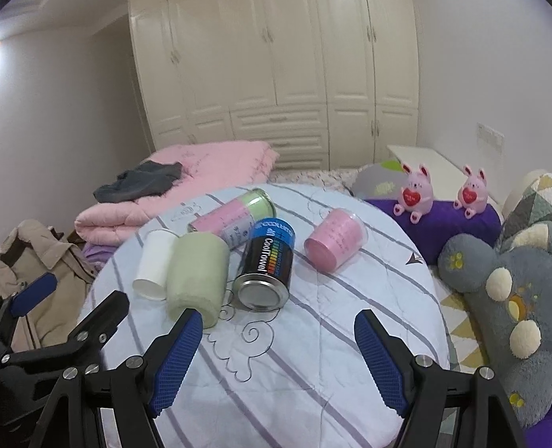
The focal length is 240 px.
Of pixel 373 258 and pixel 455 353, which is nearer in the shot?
pixel 373 258

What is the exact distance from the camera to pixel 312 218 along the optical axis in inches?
16.96

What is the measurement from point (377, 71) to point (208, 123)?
4.821 feet

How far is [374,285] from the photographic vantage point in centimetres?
28.7

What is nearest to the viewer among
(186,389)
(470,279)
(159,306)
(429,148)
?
(186,389)

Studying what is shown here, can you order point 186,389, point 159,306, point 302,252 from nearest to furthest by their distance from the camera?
point 186,389, point 159,306, point 302,252

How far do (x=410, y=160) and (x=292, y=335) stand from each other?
1.445 metres

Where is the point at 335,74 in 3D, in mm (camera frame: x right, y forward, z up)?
(459, 1624, 1189)

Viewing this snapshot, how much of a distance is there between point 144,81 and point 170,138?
65.3cm

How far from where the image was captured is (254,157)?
4.510 feet

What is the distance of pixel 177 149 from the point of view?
5.034ft

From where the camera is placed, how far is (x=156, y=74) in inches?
66.66

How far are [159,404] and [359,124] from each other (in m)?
2.112

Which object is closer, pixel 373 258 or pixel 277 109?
pixel 373 258

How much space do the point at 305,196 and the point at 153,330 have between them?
0.375m

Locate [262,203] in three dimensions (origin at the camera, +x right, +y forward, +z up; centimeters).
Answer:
(-2.1, 38.9, 3.3)

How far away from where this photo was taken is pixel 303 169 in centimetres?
211.5

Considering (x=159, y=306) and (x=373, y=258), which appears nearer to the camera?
(x=159, y=306)

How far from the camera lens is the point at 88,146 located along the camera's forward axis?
2235 millimetres

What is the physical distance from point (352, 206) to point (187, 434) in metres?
0.440

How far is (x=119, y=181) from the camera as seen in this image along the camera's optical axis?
1.103 metres

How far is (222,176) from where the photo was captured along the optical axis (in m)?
1.151

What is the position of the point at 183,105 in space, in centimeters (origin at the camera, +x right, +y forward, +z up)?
(-80.8, 187.4, 105.9)
